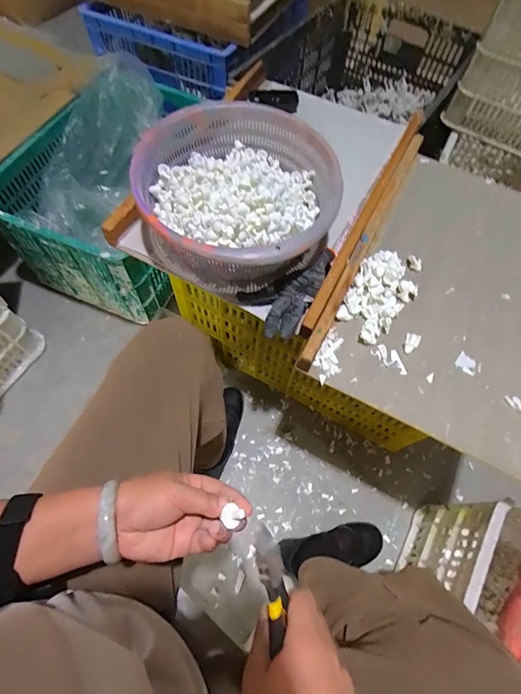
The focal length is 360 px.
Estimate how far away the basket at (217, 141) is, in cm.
64.0
